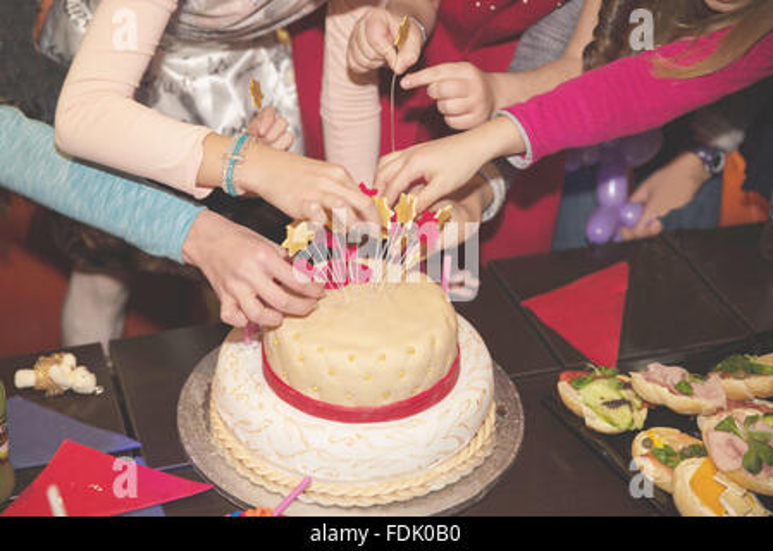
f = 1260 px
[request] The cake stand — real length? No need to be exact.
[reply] about 33 cm
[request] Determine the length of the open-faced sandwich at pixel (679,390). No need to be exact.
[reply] about 10 cm
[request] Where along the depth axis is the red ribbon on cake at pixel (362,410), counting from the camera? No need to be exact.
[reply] about 126 cm
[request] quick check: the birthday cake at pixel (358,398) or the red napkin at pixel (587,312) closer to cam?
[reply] the birthday cake
